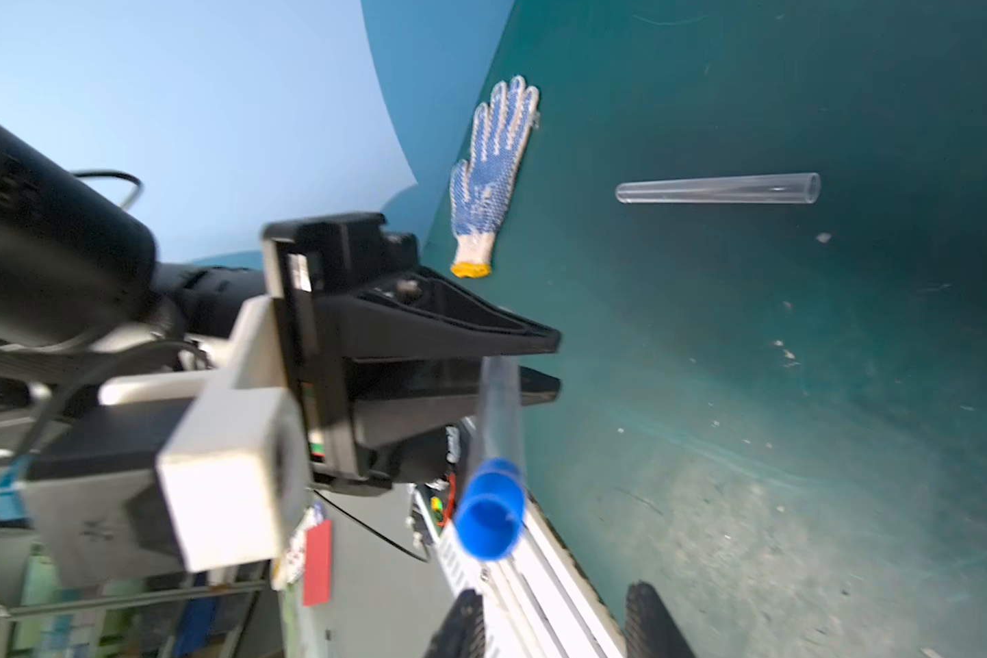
Q: Jaw opening for the blue stopper at (491, 510)? Report lengths in millimeters. Roughly is fine.
A: roughly 16mm
Q: Tell me the distance from the camera to the dotted work glove at (482, 182). Report lengths in millimeters. Roughly is fine.
A: roughly 519mm
